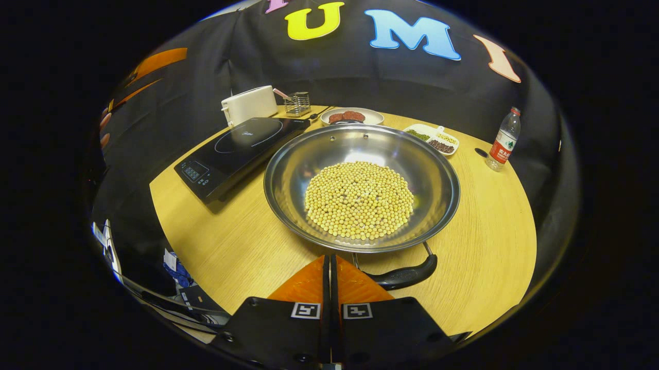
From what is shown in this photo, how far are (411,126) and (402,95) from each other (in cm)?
19.9

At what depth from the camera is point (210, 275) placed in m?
0.158

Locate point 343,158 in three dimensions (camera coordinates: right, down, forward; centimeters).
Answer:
(2.5, -6.9, 31.4)

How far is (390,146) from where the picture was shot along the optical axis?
0.961 ft

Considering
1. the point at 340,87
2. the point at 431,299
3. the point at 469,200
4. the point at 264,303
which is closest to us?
the point at 264,303

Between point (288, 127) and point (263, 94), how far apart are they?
32.3 centimetres

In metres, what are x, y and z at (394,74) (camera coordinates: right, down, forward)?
(0.250, -0.516, 0.469)

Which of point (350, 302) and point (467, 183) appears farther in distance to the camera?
point (467, 183)

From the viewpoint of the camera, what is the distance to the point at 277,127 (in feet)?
1.276

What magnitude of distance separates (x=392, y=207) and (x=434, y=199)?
6.5cm

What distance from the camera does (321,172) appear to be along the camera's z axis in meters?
0.295

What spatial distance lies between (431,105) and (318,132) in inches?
20.95

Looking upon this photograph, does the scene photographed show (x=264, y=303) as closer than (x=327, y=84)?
Yes

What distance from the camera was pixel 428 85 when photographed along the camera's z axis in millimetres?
430

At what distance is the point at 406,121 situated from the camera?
54.1cm

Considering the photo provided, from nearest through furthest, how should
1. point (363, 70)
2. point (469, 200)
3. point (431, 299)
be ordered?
point (431, 299), point (469, 200), point (363, 70)

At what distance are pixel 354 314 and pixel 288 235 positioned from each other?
0.585 feet

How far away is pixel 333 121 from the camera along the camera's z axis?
0.497 metres

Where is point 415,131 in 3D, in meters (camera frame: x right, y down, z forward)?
(0.264, -0.204, 0.439)

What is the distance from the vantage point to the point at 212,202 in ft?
0.853

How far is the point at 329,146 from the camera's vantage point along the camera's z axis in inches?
11.98

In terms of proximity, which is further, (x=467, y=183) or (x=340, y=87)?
(x=340, y=87)

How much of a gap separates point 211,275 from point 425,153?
0.404 metres
